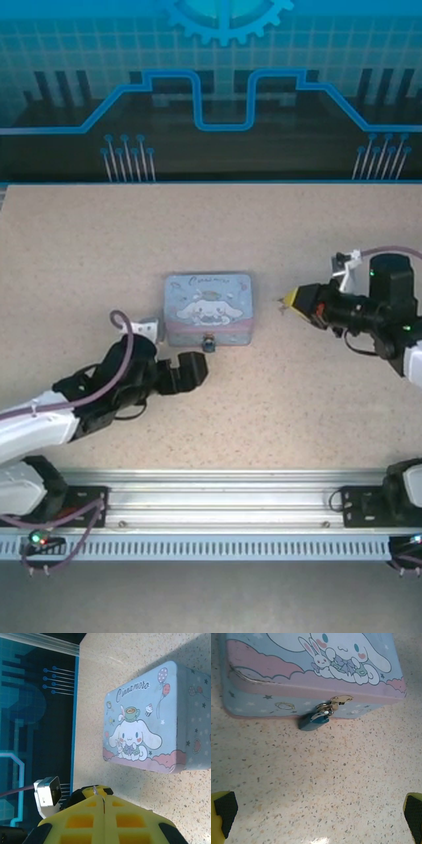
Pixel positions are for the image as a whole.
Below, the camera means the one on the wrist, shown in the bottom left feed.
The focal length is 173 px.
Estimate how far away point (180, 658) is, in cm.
27.0
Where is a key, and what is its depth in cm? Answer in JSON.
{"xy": [95, 790], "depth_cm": 34.9}
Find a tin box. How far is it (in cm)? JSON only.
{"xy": [159, 721], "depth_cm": 20.4}
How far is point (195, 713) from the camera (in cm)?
19.8
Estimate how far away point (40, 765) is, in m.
0.772
